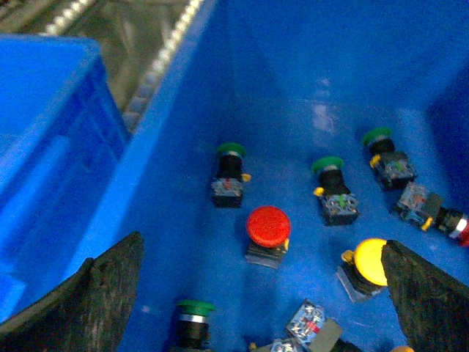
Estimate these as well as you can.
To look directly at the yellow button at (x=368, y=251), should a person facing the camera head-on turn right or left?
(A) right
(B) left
B
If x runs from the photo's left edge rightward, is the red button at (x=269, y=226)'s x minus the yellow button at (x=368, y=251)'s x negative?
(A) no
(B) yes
B
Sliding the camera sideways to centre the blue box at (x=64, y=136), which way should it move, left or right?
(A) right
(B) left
B
